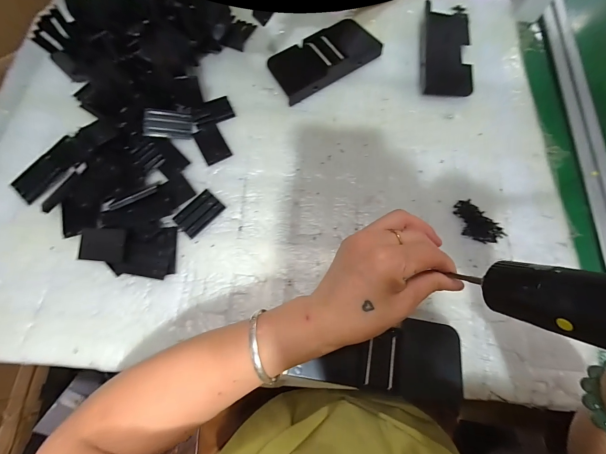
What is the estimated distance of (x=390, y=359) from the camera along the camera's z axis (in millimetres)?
262

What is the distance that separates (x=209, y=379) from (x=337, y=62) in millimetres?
396

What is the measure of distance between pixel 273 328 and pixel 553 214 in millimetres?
362

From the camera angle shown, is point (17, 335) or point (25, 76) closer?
point (17, 335)

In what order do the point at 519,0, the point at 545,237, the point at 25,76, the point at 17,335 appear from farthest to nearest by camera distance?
the point at 519,0 → the point at 25,76 → the point at 545,237 → the point at 17,335

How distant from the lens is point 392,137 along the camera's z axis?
1.199 feet

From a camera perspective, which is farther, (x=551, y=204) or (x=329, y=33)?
(x=329, y=33)

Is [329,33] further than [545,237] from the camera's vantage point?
Yes

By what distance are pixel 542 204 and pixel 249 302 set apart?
1.226 feet

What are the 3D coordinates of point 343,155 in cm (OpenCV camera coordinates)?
(5.2, -9.3, 35.7)

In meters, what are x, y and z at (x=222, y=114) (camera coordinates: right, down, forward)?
(-0.108, -0.152, 0.371)

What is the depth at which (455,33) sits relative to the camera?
1.356 feet

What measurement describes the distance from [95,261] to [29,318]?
8.0cm

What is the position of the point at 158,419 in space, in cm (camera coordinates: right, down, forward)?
(-9.9, 13.2, 18.9)

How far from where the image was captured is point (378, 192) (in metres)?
0.344

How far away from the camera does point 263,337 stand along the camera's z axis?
20.4cm

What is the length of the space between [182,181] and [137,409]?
235 mm

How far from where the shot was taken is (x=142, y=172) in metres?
0.331

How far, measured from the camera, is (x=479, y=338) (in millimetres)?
293

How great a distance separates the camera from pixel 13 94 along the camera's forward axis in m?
0.379

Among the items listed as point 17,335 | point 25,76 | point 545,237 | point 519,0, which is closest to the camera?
point 17,335

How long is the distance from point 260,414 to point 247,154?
0.343 meters

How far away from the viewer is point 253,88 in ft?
1.265
